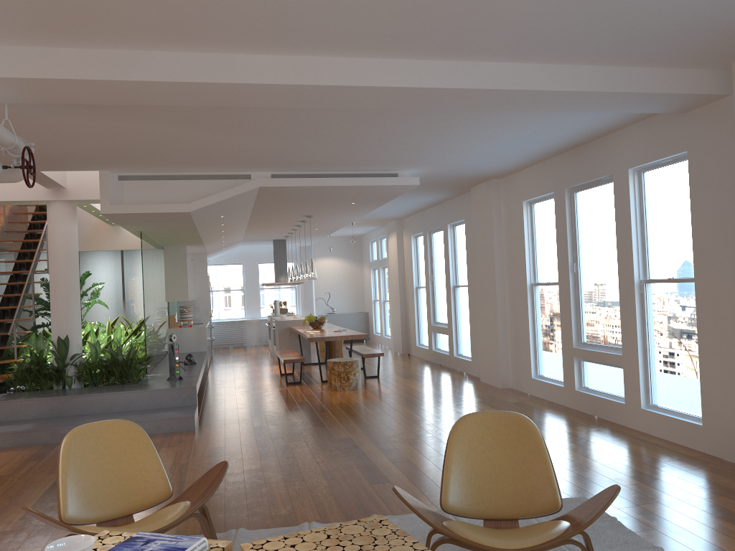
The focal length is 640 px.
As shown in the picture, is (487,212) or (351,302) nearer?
(487,212)

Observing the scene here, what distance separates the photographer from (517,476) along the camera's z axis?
3.04m

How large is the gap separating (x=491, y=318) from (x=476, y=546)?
239 inches

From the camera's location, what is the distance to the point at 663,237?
5.41 metres

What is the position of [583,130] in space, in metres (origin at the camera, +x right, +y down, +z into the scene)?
(1.93, -1.30, 5.70)

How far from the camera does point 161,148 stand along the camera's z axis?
5.66m

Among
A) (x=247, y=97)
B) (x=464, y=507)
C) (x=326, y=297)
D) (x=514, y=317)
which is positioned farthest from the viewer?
(x=326, y=297)

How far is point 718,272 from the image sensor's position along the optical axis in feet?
15.3

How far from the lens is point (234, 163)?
6.47 metres

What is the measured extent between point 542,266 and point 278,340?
5968mm

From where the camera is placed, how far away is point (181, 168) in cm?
657

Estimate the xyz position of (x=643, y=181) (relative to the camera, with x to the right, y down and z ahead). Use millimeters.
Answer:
(2443, -836, 5636)

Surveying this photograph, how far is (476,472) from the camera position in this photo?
3074 millimetres

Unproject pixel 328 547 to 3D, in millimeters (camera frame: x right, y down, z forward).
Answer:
(-134, 929, 2177)

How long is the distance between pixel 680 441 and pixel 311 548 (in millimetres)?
4060

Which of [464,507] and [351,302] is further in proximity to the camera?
[351,302]

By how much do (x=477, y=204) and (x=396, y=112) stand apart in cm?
410

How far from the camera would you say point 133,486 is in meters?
3.33

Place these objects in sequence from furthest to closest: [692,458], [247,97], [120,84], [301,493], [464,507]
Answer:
[692,458]
[301,493]
[247,97]
[120,84]
[464,507]

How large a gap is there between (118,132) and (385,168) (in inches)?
119

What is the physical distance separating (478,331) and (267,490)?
4995 mm

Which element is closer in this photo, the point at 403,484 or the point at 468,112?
the point at 403,484

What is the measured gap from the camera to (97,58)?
356 centimetres
